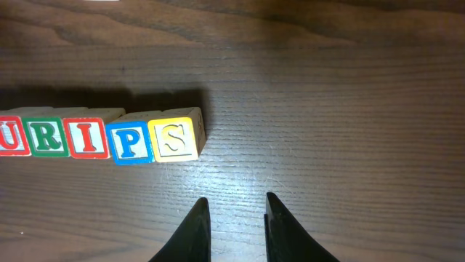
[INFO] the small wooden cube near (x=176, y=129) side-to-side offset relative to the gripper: 1.4 in left
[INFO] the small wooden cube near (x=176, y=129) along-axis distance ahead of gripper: 2.6 in
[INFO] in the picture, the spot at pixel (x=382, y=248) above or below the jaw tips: below
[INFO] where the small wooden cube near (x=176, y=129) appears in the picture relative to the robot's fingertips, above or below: above
